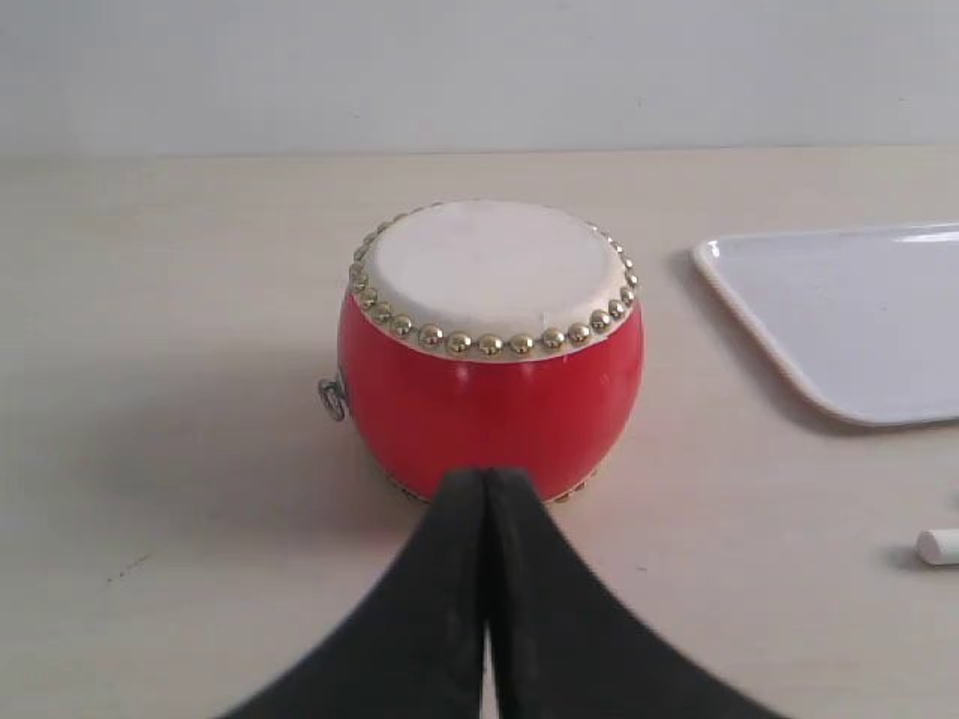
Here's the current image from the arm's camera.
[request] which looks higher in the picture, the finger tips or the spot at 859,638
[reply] the finger tips
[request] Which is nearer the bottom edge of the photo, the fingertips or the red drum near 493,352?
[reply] the fingertips
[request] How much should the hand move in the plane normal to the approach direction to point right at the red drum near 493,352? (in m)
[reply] right by 0.005 and down by 0.033
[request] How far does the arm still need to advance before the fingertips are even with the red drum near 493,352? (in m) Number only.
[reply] 0.150
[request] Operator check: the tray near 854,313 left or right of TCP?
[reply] right
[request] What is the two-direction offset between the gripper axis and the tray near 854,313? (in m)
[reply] right by 0.236 and down by 0.085
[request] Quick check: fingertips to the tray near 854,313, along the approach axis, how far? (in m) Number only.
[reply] 0.340
